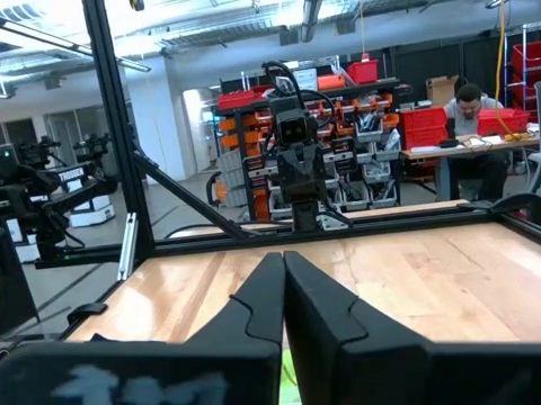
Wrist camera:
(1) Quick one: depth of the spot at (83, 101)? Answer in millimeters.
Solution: 4746 mm
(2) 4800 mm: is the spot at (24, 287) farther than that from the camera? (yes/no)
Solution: no
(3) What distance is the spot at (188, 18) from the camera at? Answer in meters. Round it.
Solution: 4.80 m
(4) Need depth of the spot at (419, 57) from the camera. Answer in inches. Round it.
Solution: 167 in
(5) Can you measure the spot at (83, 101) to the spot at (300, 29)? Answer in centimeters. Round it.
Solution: 308 cm
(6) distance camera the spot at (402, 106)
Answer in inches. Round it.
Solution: 117 in
